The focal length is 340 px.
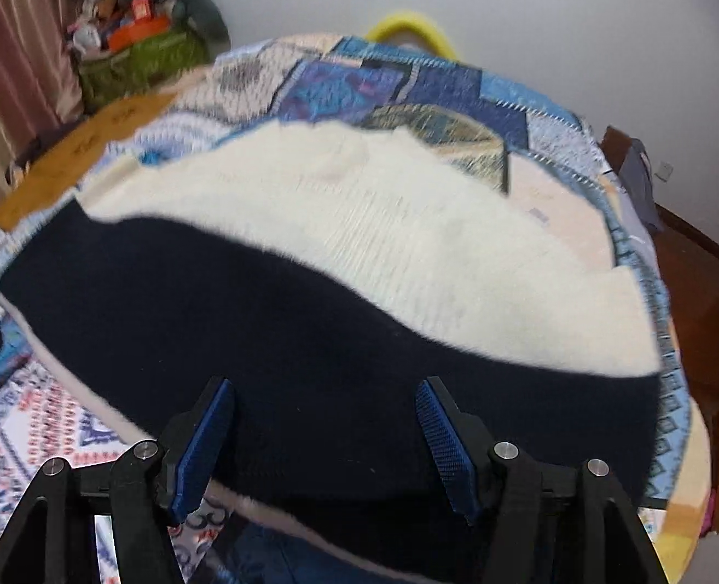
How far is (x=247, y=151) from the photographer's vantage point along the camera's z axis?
246mm

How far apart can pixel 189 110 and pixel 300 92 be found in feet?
0.66

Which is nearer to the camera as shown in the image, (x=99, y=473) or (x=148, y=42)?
(x=99, y=473)

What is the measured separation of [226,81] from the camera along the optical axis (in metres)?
0.53

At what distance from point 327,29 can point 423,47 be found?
1.361 feet

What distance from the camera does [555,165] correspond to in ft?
1.24

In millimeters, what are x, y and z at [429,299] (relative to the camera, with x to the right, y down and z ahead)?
(33, 3, 156)

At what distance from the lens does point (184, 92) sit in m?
0.53

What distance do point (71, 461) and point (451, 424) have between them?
0.15m

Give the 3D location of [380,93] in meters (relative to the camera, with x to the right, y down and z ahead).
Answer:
(0.041, -0.320, 0.479)

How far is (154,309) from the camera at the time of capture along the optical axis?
136 mm

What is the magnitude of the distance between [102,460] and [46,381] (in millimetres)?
60

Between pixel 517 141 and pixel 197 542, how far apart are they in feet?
1.71

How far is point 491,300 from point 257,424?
0.12m

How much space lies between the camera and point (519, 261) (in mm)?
174

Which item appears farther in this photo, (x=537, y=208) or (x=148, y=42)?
(x=148, y=42)

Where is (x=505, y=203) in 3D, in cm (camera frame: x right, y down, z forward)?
(9.9, -5.9, 20.7)

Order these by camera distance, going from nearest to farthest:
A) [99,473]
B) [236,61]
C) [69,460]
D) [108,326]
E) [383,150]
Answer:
1. [99,473]
2. [69,460]
3. [108,326]
4. [383,150]
5. [236,61]

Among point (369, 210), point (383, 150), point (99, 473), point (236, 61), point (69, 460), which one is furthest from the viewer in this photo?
point (236, 61)

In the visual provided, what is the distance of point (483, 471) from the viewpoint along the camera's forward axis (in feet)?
0.22

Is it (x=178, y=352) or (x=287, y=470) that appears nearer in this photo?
(x=287, y=470)

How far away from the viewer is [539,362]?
13.7 cm

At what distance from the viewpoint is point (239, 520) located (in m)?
0.10
